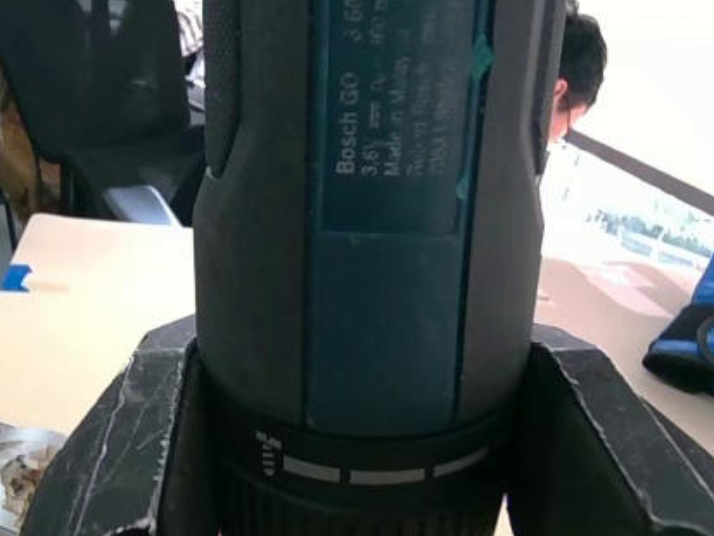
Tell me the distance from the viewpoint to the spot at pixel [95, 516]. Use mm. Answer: Approximately 56 mm.
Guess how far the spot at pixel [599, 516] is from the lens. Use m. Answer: Approximately 0.064 m.
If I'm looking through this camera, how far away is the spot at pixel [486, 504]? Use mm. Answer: Approximately 80 mm.
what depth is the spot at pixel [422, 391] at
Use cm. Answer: Approximately 6.8 cm.
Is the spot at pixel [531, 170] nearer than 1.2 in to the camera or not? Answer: No.
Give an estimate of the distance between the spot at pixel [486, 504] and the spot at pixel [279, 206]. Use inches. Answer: Approximately 1.7 in.
